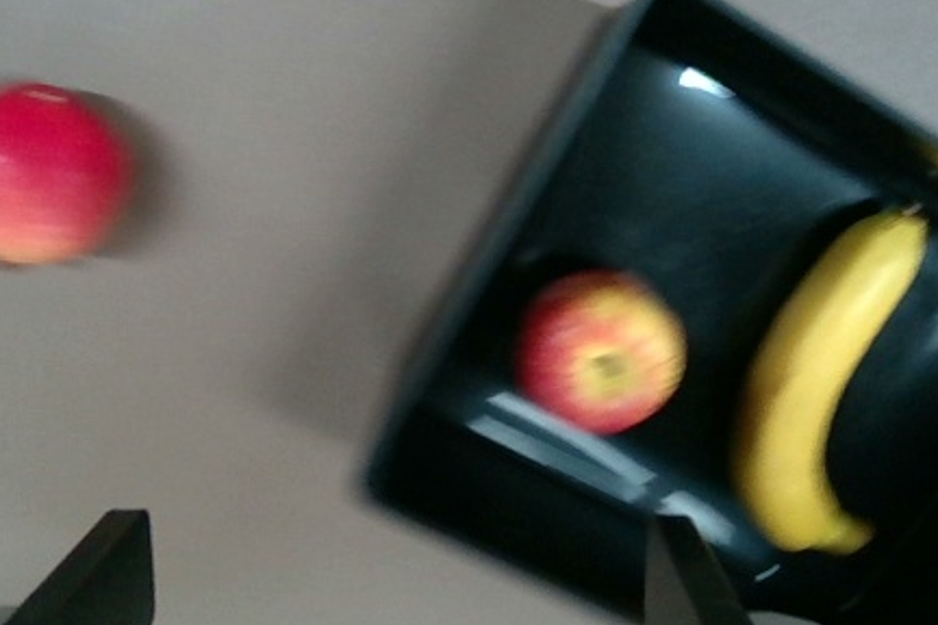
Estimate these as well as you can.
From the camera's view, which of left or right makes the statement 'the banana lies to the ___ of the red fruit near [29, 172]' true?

Right.

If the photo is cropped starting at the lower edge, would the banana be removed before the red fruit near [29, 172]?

Yes.

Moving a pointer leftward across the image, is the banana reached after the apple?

No.

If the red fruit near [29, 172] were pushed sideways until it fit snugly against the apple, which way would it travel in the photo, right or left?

Right.

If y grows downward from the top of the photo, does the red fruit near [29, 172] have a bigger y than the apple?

No.

